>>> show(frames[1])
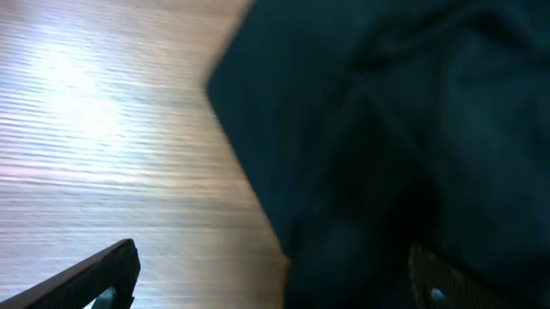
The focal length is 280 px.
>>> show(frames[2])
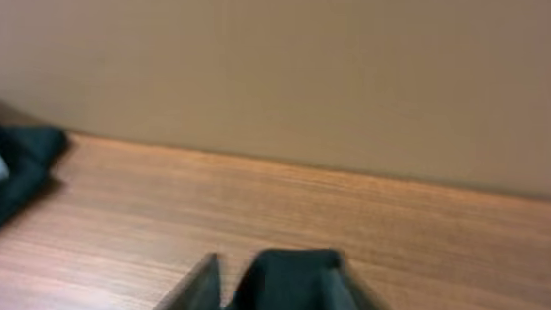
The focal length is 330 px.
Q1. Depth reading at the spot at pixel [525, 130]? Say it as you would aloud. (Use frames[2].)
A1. twenty-four centimetres

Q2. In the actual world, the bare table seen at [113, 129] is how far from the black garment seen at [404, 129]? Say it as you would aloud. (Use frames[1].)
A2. seventeen centimetres

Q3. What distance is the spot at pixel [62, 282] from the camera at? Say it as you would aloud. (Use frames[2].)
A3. twenty-seven centimetres

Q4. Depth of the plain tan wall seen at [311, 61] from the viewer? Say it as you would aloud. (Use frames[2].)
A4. twenty-five centimetres

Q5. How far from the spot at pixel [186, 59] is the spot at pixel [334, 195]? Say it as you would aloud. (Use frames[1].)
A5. twelve centimetres

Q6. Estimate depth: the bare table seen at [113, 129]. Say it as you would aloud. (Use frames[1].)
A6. fifteen centimetres

